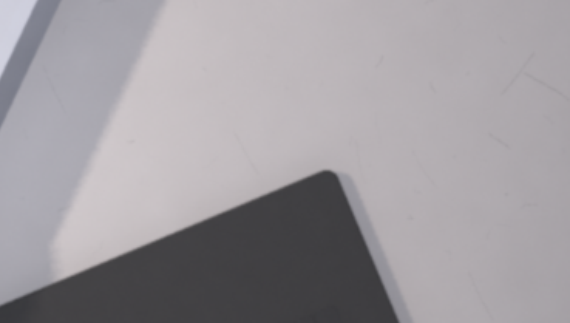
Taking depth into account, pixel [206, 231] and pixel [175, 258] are 32 mm apart.
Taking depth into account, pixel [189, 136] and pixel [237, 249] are 96 mm apart.
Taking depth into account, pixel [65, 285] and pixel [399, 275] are 259 mm apart.
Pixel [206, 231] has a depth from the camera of 705 mm.
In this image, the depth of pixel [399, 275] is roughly 733 mm.
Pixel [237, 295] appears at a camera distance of 707 mm.
